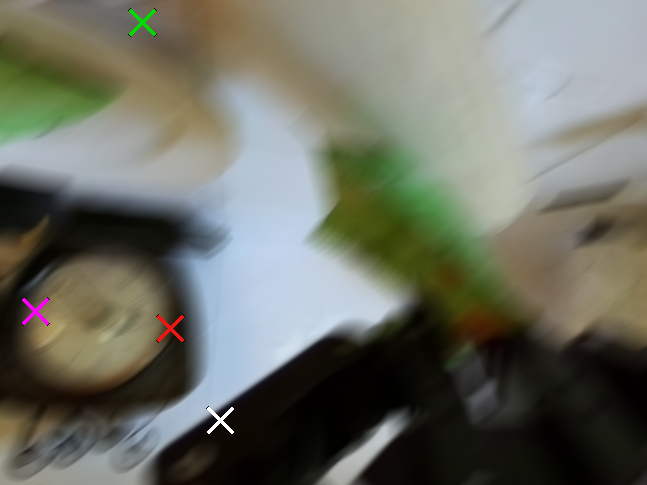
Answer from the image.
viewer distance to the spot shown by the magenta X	49.3 centimeters
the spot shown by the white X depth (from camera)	9.5 centimeters
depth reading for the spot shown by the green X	20.2 centimeters
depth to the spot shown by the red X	51.3 centimeters
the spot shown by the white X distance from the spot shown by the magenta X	47.5 centimeters
